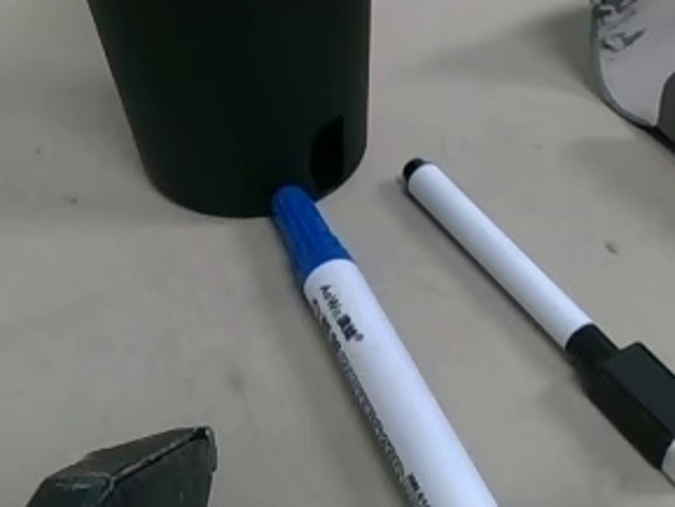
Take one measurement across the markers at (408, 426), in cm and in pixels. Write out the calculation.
Physical size ≈ 1.2 cm
Opposite edges: (380, 442), (442, 409)
Size in the image = √((442 − 380)² + (442 − 409)²) = 70 px
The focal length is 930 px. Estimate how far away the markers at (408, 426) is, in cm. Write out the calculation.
Distance from the camera = focal length × physical size ÷ size in the image = 930 × 1.2 ÷ 70 = 15.9 cm
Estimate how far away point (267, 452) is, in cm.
17.1
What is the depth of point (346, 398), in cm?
18.0
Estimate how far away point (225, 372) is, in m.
0.183
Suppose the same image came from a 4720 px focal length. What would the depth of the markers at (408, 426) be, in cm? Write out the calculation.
Distance from the camera = focal length × physical size ÷ size in the image = 4720 × 1.2 ÷ 70 = 80.9 cm
